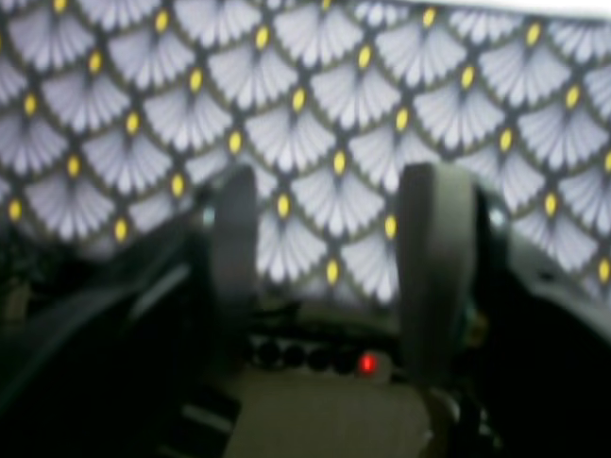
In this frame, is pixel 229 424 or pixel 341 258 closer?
pixel 341 258

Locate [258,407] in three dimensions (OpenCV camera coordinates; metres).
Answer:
(-0.092, 0.356, 1.028)

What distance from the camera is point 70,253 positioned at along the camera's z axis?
0.192m

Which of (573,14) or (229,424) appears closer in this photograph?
(573,14)

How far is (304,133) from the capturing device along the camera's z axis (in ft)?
0.613

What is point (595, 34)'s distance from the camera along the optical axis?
181 mm

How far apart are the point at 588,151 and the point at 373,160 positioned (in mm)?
78

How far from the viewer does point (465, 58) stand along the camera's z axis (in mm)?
184

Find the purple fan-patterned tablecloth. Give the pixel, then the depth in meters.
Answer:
[2,75], 0.196 meters

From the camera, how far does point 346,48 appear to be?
188 millimetres

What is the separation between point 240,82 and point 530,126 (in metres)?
0.107

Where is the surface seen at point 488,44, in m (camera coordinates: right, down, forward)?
(0.067, -0.067, 0.184)

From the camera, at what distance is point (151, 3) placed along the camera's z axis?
0.636ft

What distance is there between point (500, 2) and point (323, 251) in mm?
112

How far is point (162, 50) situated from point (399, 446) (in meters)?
0.966

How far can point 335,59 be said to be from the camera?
0.616 feet

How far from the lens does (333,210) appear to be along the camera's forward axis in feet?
0.604
